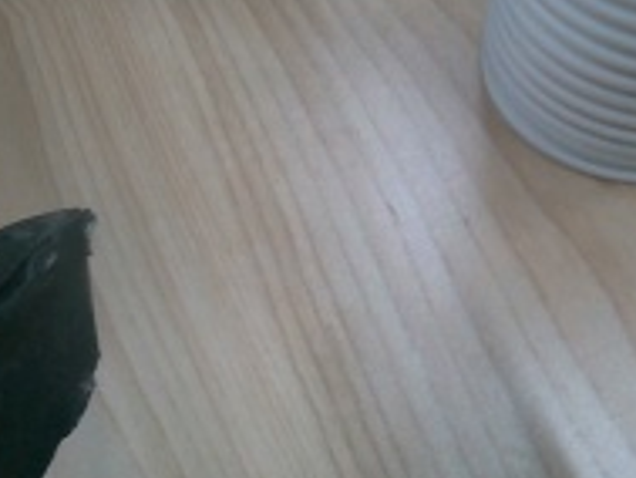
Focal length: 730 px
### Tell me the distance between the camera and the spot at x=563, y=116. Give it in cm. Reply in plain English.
Approximately 15.9 cm.

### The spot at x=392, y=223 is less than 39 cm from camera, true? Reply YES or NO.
YES

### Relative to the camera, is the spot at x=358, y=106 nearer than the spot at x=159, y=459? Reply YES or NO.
NO

